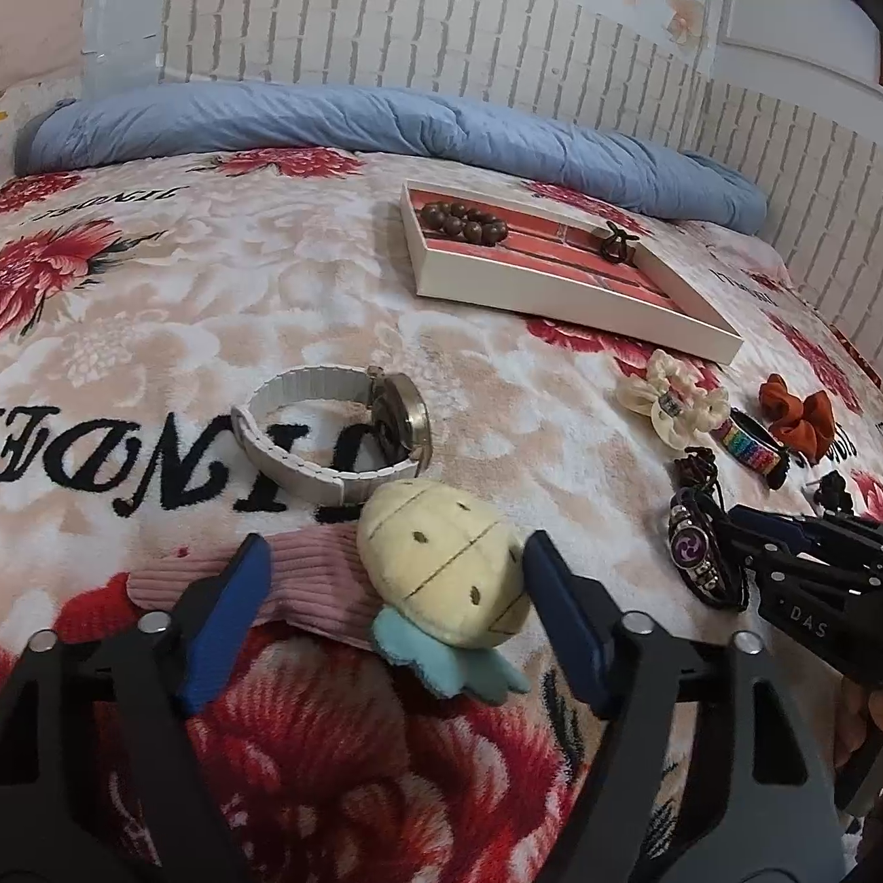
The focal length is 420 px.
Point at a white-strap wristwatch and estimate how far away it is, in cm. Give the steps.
Location: (400, 415)
Opposite edges: (239, 442), (430, 427)
Span in the image = sqrt((430 - 239)**2 + (442 - 427)**2) = 192 px
True span ~ 7.3 cm
Depth = focal length * true span / span in the image = 420 * 7.3 / 192 = 16.0 cm
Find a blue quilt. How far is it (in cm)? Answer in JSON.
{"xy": [181, 117], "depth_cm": 57.0}
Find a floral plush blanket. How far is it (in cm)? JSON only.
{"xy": [53, 360], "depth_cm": 18.5}
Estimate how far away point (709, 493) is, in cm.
17.3
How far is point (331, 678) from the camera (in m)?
0.106
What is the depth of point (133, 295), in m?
0.237
